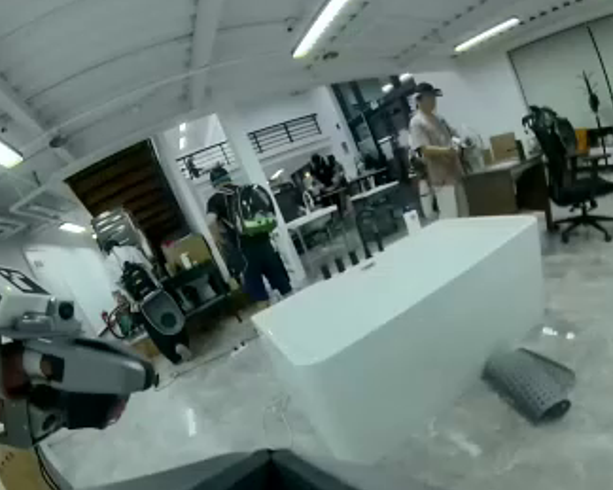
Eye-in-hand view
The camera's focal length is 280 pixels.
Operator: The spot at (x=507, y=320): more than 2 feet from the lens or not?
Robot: Yes.
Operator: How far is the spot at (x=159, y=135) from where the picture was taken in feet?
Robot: 12.4 feet.
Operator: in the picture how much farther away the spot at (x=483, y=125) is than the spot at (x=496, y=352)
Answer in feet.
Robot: 14.6 feet.
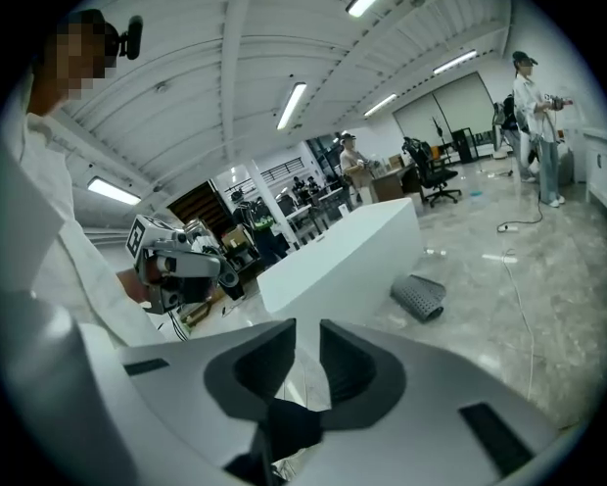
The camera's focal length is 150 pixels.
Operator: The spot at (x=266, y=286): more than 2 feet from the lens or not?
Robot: Yes.
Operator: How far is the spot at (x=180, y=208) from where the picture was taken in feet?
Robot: 11.1 feet.
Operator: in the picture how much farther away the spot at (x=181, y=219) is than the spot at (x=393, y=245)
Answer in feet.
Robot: 8.1 feet.
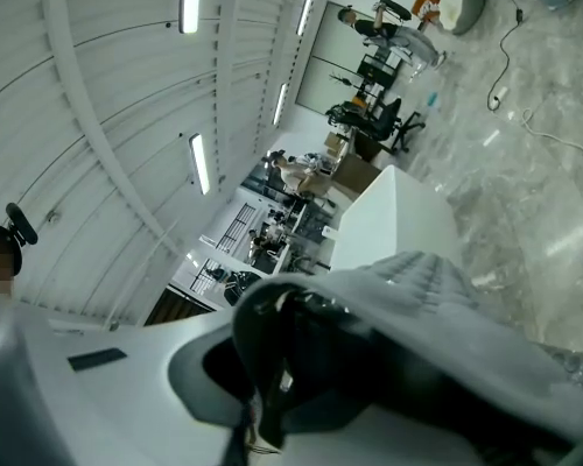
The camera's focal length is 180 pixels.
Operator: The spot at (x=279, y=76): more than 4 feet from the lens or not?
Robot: Yes.
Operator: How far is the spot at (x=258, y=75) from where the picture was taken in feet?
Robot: 9.2 feet.
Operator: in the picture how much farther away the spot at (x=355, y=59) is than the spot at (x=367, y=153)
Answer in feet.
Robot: 3.6 feet.
